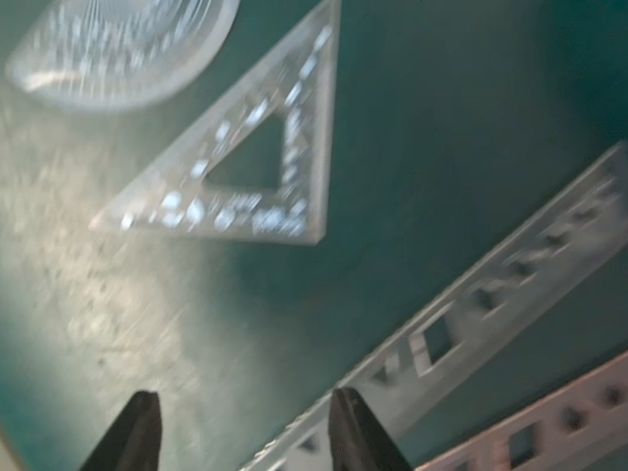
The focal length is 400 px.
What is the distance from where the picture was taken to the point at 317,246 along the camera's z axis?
17.0 cm

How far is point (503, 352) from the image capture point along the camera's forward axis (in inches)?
7.70

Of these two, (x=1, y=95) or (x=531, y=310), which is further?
(x=531, y=310)

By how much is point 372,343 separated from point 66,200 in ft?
0.45

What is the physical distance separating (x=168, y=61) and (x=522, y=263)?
0.546 feet

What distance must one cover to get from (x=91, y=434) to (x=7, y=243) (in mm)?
80

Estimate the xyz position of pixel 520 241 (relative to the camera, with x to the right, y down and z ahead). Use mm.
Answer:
(83, 1, 192)

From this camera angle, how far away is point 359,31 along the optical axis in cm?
16.5

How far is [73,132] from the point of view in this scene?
140mm

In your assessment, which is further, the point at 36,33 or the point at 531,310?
the point at 531,310

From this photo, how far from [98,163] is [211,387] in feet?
0.32

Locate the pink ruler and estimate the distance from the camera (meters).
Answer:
[550, 424], 0.204 meters

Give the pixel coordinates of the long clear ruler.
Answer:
[475,331]

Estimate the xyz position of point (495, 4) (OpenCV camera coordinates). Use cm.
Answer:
(7.3, -9.0, 17.8)

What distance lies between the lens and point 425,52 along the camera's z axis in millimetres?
173

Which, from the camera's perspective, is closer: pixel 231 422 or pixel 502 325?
pixel 231 422

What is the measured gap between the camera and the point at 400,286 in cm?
18.1

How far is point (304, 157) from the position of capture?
165 mm

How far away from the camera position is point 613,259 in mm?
203
